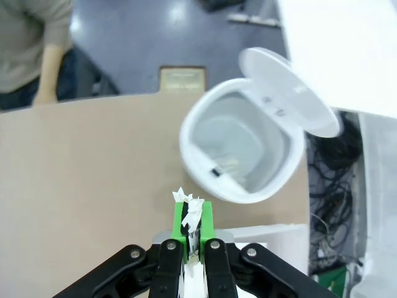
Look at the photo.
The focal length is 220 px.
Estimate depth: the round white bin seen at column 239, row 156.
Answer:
0.375 meters
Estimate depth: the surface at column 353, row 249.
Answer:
1.185 meters
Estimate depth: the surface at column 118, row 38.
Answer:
1.338 meters
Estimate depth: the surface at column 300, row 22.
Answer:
0.438 meters
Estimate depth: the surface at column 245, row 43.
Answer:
1.386 meters
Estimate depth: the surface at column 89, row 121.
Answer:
0.371 meters
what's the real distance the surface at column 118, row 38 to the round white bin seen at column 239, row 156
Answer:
1.391 meters
